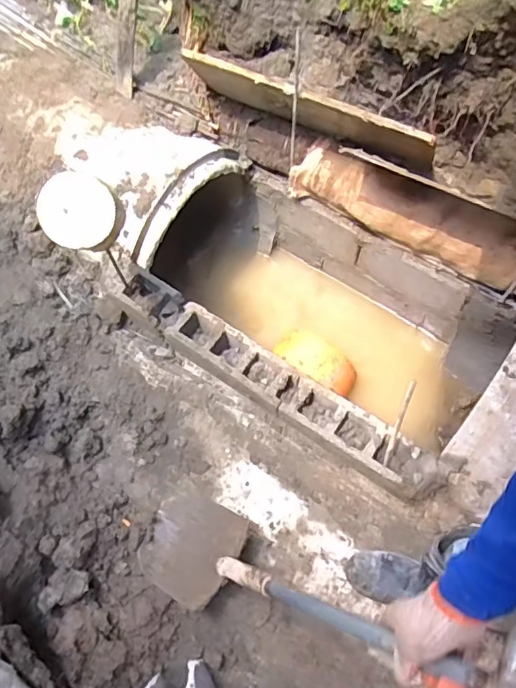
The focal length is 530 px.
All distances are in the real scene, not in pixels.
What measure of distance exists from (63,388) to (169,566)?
552 millimetres

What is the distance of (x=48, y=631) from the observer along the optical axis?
1151 millimetres

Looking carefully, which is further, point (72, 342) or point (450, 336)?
point (450, 336)

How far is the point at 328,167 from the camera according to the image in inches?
66.56

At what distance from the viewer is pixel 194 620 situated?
1.22 m

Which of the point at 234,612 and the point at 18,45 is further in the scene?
the point at 18,45

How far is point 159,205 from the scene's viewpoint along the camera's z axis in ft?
5.28

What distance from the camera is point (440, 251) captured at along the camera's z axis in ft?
5.36

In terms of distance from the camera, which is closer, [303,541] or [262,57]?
[303,541]

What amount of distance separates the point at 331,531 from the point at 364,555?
10.1 cm

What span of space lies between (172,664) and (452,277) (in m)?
1.34

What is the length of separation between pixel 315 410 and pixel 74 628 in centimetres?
76.4

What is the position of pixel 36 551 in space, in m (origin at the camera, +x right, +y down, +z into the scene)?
(-0.497, 0.465, 1.177)

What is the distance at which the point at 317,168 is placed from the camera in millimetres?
1709

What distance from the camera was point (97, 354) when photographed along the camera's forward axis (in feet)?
5.04

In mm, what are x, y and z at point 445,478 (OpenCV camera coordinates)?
(465, 333, 1306)

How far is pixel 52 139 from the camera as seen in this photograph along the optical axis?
169.6cm

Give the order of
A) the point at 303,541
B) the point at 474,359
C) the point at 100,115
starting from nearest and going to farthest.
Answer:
the point at 303,541, the point at 100,115, the point at 474,359

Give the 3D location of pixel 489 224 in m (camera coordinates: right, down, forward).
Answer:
(0.680, -0.350, 1.546)

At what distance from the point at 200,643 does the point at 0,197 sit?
1445mm

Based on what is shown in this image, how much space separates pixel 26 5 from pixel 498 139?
1745mm

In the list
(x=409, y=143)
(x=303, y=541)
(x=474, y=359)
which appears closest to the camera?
(x=303, y=541)

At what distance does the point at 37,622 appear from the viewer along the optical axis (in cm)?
116.0
